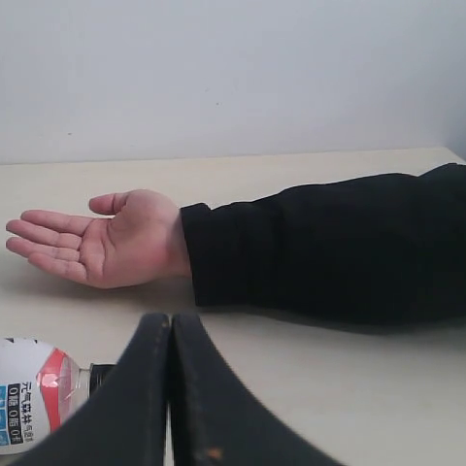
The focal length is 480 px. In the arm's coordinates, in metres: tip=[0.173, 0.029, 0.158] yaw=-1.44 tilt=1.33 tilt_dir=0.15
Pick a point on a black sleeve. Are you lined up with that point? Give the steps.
Black sleeve: at (381, 248)
Going straight down, the gripper lands: below the image
Gap right in the image ≈ 0.142 m
Gap up in the image ≈ 0.182 m
Image right, in the arm's axes = (cos(yaw), sin(yaw)) = (cos(-1.44), sin(-1.44)) = (0.130, -0.991)
Image up, in the arm's axes = (-sin(yaw), cos(yaw)) = (0.991, 0.130)
Move = gap right × image right + gap up × image up = 0.142 × (0.130, -0.991) + 0.182 × (0.991, 0.130) = (0.199, -0.117) m
Goal = tip + move = (0.173, 0.029) + (0.199, -0.117) = (0.372, -0.088) m
Length of the move = √(0.199² + (-0.117)²) = 0.231 m
Lined up (within 0.02 m)? 0.231 ≥ 0.02, so no
